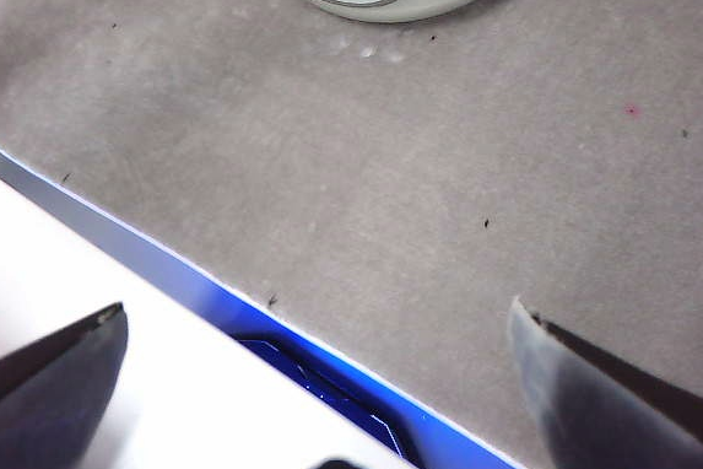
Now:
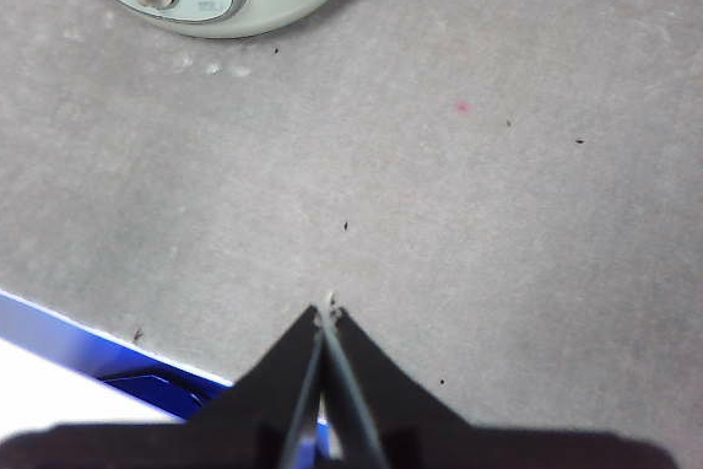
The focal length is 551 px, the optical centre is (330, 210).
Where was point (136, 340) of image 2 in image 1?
[270, 305]
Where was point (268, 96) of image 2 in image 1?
[419, 83]
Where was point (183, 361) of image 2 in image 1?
[311, 333]
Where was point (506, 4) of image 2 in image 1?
[695, 2]
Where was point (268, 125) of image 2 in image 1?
[416, 113]
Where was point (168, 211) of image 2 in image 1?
[311, 188]
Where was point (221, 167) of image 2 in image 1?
[365, 150]
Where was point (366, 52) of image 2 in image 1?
[528, 44]
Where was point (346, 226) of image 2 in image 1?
[487, 224]
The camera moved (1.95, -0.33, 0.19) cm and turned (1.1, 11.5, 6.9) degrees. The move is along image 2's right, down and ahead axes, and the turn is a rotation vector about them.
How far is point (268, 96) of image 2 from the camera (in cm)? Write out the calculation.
Same point in image 1: (419, 83)
Lens distortion: small
With the camera's turn undone = (419, 83) rotated by (-1.1, -11.5, -6.9) degrees = (293, 92)
Disparity in x = 293 - 268 = 25 px
Pixels from centre = 293 - 330 = -37 px
Depth = (focal length * move right - pixels from centre * move ahead) / disparity = (551 * 1.95 - (-37) * 0.19) / 25 = (1074.45 - (-7.03)) / 25 = 1081.48 / 25 = 43.3 cm
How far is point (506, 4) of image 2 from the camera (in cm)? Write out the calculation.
Same point in image 1: (695, 2)
Lens distortion: small
With the camera's turn undone = (695, 2) rotated by (-1.1, -11.5, -6.9) degrees = (528, 2)
Disparity in x = 528 - 506 = 22 px
Pixels from centre = 528 - 330 = 198 px
Depth = (focal length * move right - pixels from centre * move ahead) / disparity = (551 * 1.95 - 198 * 0.19) / 22 = (1074.45 - 37.62) / 22 = 1036.83 / 22 = 47.1 cm
